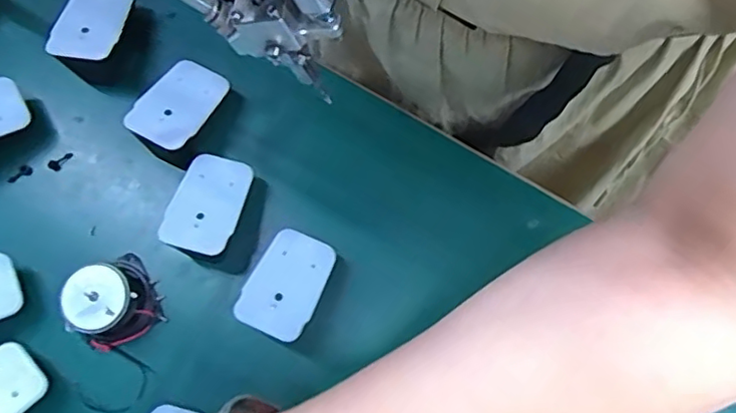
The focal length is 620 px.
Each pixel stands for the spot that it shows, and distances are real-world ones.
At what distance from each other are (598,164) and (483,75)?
171 millimetres

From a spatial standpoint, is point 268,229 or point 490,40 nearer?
point 490,40

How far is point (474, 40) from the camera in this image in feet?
1.055

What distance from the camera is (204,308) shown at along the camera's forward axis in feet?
1.401

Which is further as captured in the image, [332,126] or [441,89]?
[332,126]

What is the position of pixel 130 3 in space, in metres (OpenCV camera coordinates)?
(-0.171, -0.147, 0.445)

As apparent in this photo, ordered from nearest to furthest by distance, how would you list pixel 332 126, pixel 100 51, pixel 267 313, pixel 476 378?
pixel 476 378, pixel 267 313, pixel 100 51, pixel 332 126

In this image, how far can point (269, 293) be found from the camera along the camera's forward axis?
38.6 centimetres

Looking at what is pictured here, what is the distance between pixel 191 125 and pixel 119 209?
0.083 meters

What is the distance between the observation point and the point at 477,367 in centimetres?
21.9

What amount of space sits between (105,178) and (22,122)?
6.6 cm

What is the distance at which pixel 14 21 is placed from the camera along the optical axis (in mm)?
466

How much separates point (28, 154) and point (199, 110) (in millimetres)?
135

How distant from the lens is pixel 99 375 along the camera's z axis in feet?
1.307

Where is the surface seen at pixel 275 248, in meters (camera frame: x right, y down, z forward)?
(-0.061, 0.027, 0.403)

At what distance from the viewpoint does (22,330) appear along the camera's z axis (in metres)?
0.405

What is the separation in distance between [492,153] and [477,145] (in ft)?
0.041

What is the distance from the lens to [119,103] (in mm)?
460

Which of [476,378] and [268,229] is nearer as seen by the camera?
[476,378]

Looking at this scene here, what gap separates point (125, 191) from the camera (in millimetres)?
442

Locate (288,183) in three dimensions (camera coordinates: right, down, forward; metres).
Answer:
(-0.060, -0.017, 0.466)

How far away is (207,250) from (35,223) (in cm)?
13.9

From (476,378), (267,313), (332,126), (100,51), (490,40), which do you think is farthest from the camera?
(332,126)
